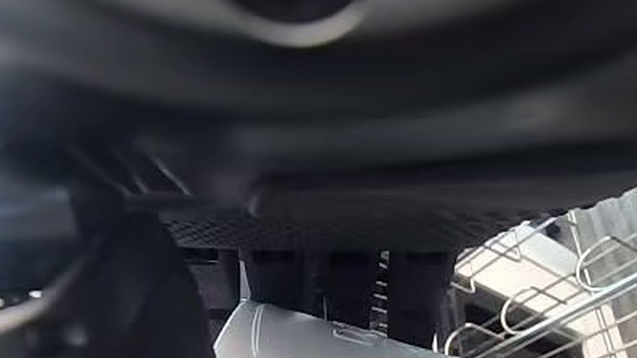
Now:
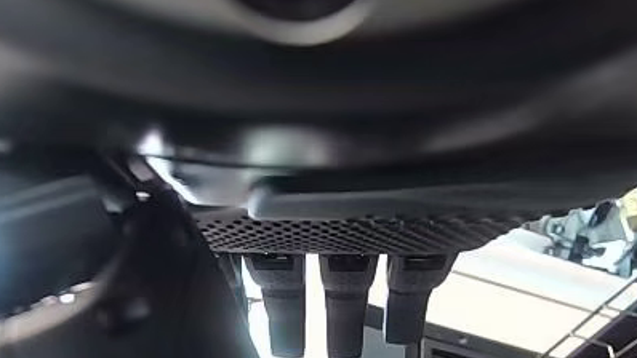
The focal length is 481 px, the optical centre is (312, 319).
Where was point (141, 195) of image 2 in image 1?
moved
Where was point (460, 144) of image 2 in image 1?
on the gripper
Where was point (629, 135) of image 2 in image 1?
on the gripper
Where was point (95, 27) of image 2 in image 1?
on the gripper
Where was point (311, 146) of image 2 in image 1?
moved
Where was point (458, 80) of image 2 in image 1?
on the gripper
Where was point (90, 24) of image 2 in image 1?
on the gripper
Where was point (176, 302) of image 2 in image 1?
on the gripper
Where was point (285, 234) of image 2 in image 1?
moved
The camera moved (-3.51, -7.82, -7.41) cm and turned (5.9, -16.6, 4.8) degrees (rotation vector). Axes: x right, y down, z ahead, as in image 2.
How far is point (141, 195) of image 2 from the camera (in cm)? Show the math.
In image 1: it moved, so can't triangulate
Depth by eye ~ 6.0 cm
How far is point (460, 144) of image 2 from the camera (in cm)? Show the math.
In image 1: it moves with the camera, so can't triangulate
Depth by eye ~ 5.3 cm
